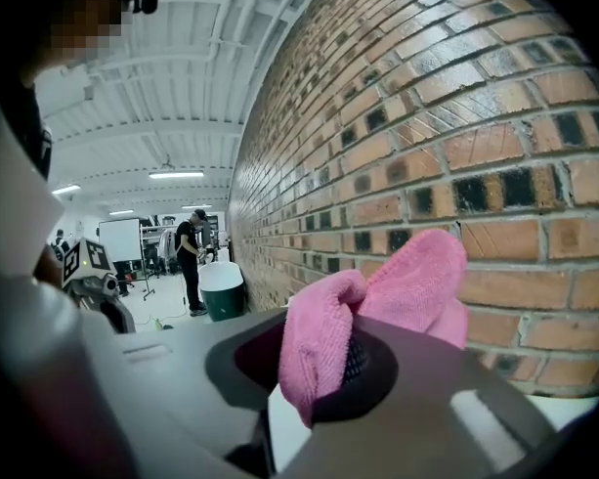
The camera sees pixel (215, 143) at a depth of 2.281 meters.
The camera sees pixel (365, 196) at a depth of 0.267 meters.
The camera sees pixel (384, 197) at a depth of 0.233 meters.
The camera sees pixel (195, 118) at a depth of 1.578 meters.
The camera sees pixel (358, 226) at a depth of 0.293 meters.
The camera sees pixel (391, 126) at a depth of 0.194 meters.
